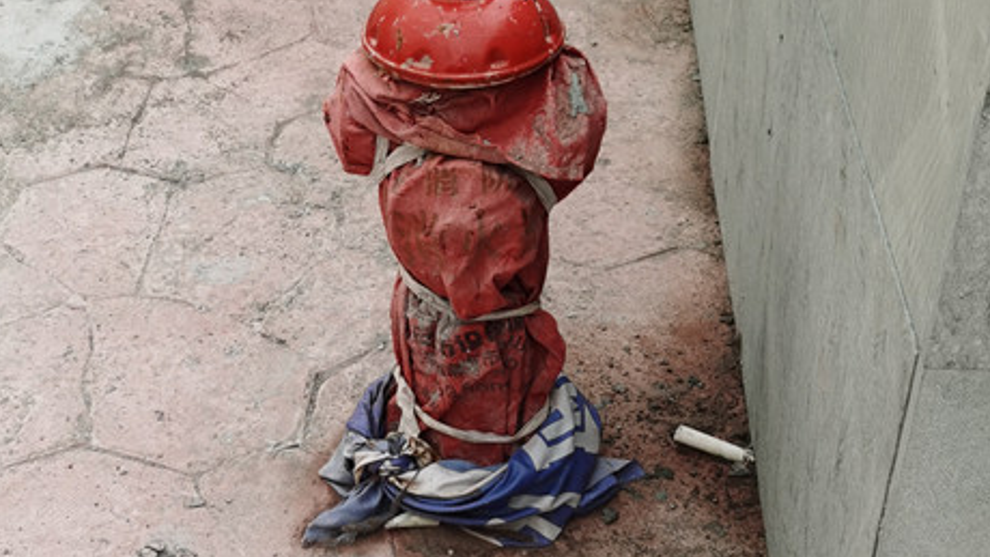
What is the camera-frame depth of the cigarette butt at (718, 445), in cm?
189.8
